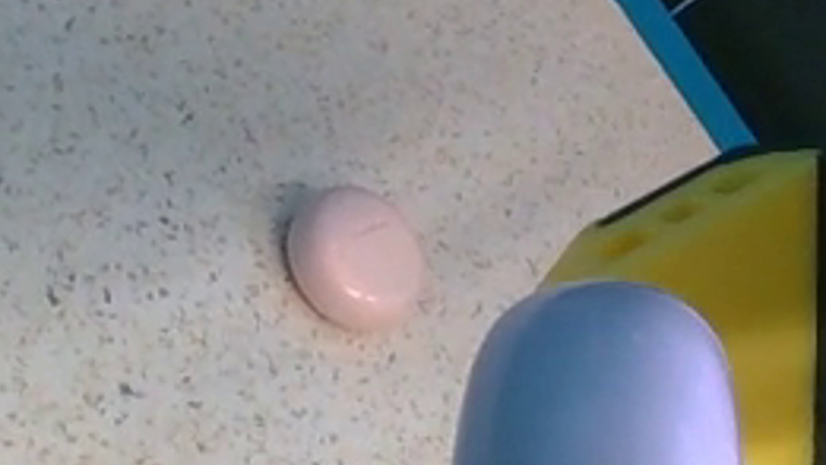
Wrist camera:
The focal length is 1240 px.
- I'm wondering whether the pale pink rounded case at (352, 257) is less wide than 2.7 centimeters. Reply YES or NO.
- NO
